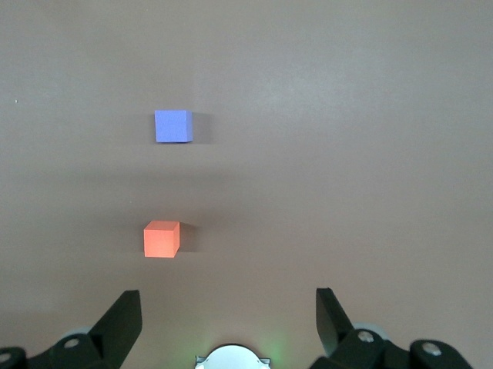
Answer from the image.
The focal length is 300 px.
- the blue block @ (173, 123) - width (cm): 6.8
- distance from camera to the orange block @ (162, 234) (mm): 611
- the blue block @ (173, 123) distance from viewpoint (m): 0.566
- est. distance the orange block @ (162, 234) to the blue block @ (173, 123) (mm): 227
